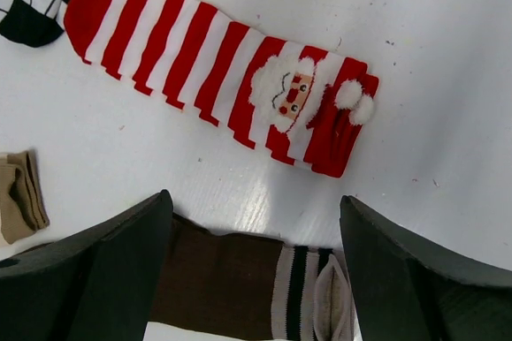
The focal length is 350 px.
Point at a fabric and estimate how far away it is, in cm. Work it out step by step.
Pixel: (294, 102)
Endpoints: (199, 114), (234, 21)
Apparent size = √((234 - 199)² + (114 - 21)²) = 99 px
Real size ≈ 7.7 cm
Depth = focal length × real size / apparent size = 350 × 7.7 / 99 = 27.2 cm
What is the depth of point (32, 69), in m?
0.308
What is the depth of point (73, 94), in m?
0.300
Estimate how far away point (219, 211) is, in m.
0.276
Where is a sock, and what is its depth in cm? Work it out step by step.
Pixel: (243, 286)
Endpoints: (248, 340), (271, 238)
Apparent size = √((271 - 248)² + (340 - 238)²) = 105 px
Real size ≈ 8.1 cm
Depth = focal length × real size / apparent size = 350 × 8.1 / 105 = 27.0 cm
